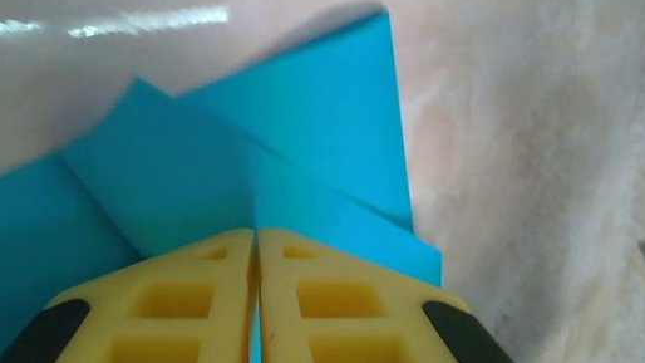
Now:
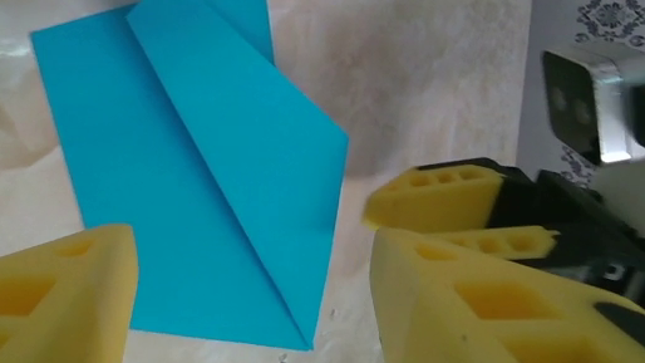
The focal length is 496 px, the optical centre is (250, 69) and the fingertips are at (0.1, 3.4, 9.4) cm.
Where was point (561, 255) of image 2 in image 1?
out of view
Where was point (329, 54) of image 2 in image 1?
[502, 126]
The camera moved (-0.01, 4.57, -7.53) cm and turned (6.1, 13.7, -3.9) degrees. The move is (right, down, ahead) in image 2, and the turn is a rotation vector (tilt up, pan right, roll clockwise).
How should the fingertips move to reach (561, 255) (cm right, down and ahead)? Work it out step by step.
Match in image 1: out of view, so can't triangulate
Depth ~ 15.1 cm
Right of the camera = (x - centre x) * depth / focal length = (561 - 250) * 15.1 / 496 = 9.5 cm
Down from the camera = (y - centre y) * depth / focal length = (255 - 69) * 15.1 / 496 = 5.7 cm
From the fingertips = (right, down, depth) - fingertips = (9.5, 5.7, 15.1) - (0.1, 3.4, 9.4) = (9.4, 2.3, 5.7) cm
Between the fingers? no
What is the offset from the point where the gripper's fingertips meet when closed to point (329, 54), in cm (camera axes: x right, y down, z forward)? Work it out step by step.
Match in image 1: (502, 126)
Lens distortion: small
Corrected for the turn = (502, 126) rotated by (-6.1, -13.7, 3.9) degrees = (364, 186)
Disparity in y = 186 - 54 = 132 px
Pixels from centre = 186 - 69 = 117 px
Depth = (focal length * move down - pixels from centre * move ahead) / disparity = (496 * 4.57 - 117 * (-7.53)) / 132 = (2266.72 - (-881.01)) / 132 = 3147.73 / 132 = 23.8 cm
Right of the camera = (x - centre x) * depth / focal length = (329 - 250) * 23.8 / 496 = 3.8 cm
Down from the camera = (y - centre y) * depth / focal length = (54 - 69) * 23.8 / 496 = -0.7 cm
From the fingertips = (right, down, depth) - fingertips = (3.8, -0.7, 23.8) - (0.1, 3.4, 9.4) = (3.7, -4.1, 14.4) cm
Between the fingers? no
